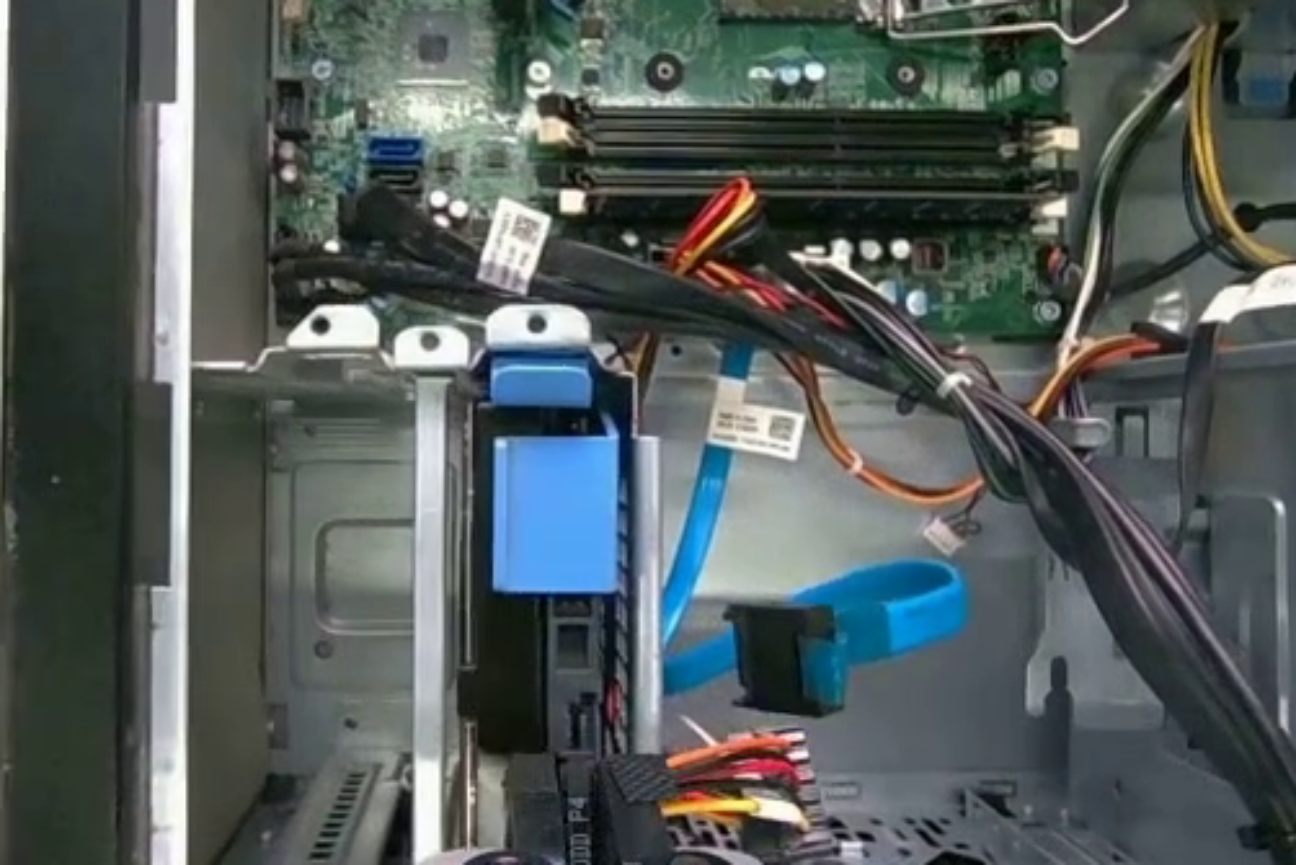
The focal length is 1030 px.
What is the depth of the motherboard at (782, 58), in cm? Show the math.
Actual span: about 24.1 cm
Endpoints: (277, 58), (1062, 58)
Span in pixels = 1062 - 277 = 785 px
Distance from the camera = focal length * actual span / span in pixels = 1030 * 24.1 / 785 = 31.6 cm
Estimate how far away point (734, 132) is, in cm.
30.5
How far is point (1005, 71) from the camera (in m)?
0.31
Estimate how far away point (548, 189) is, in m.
0.31
